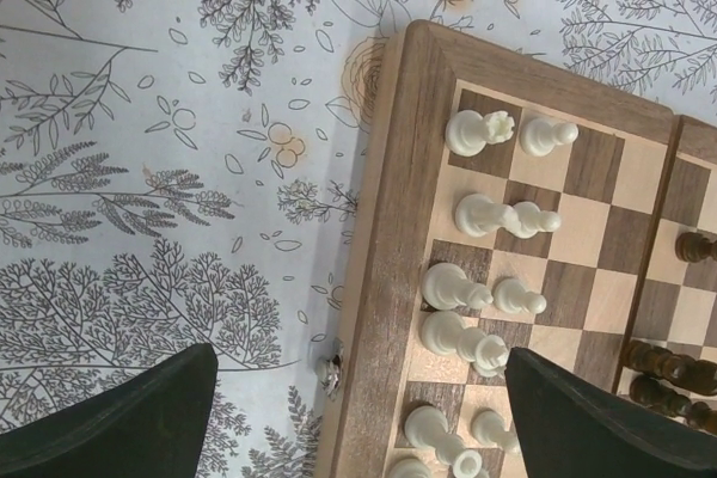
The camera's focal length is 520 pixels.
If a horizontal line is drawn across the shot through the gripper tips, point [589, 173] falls above it.
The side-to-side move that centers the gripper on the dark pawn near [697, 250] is 16.6 centimetres to the right.
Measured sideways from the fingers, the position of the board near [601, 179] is 10.9 centimetres to the right.
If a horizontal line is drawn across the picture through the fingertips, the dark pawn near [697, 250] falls above it.
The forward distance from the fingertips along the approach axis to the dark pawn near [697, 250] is 10.0 centimetres.
